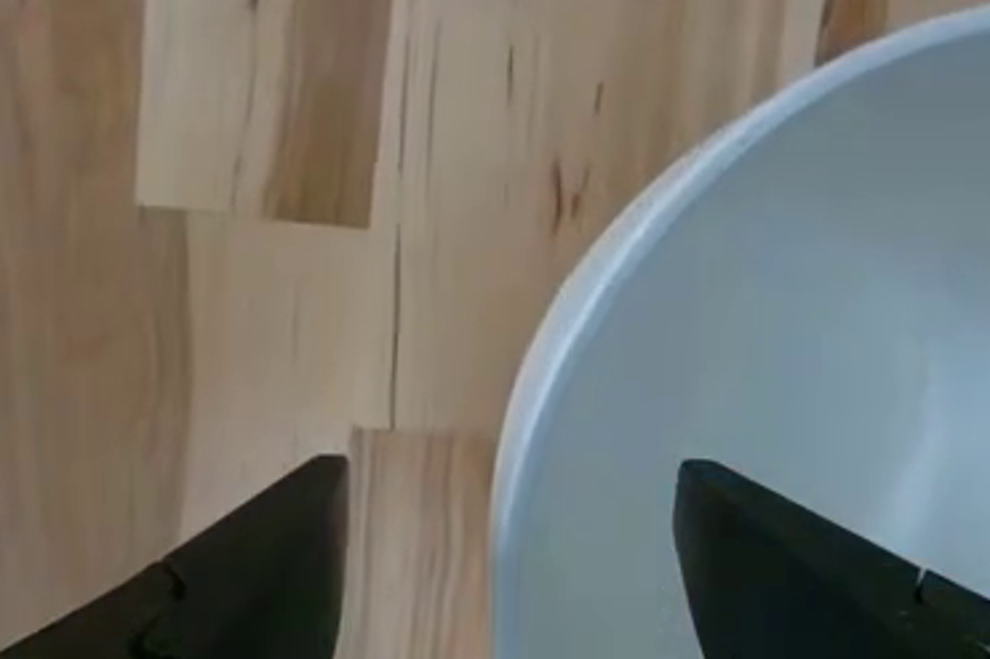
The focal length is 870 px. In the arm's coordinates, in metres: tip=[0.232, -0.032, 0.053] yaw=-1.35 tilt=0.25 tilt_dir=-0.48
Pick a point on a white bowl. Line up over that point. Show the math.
White bowl: at (932, 305)
Where the gripper would land: (445, 393)
Offset right in the image ≈ 0.093 m
Offset up in the image ≈ 0.018 m
Image right, in the arm's axes = (cos(yaw), sin(yaw)) = (cos(-1.35), sin(-1.35)) = (0.219, -0.976)
Image up, in the arm's axes = (-sin(yaw), cos(yaw)) = (0.976, 0.219)
Move = offset right × image right + offset up × image up = 0.093 × (0.219, -0.976) + 0.018 × (0.976, 0.219) = (0.038, -0.087) m
New position = tip + move = (0.232, -0.032) + (0.038, -0.087) = (0.270, -0.119) m
Distance to move = √(0.038² + (-0.087)²) = 0.095 m
Already lined up (within 0.02 m)? 0.095 ≥ 0.02, so no
